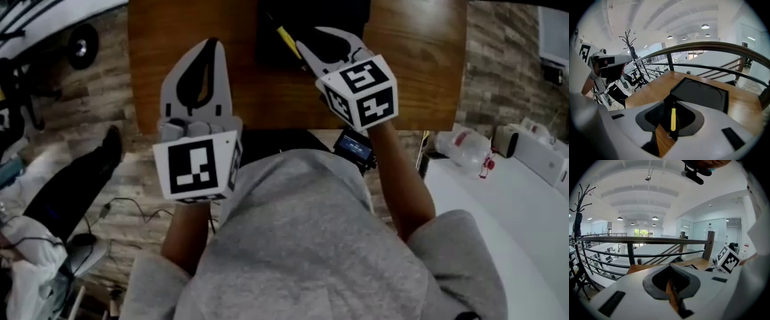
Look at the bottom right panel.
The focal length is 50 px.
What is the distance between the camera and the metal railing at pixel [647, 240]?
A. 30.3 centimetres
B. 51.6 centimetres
B
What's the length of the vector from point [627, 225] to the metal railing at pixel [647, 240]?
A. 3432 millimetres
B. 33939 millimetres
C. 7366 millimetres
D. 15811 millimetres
C
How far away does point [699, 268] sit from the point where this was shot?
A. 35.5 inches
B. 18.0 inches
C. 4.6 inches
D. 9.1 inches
B
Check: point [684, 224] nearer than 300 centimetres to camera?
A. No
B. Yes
A
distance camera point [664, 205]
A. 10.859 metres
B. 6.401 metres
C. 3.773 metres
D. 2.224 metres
C
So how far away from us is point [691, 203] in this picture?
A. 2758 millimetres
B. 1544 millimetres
B
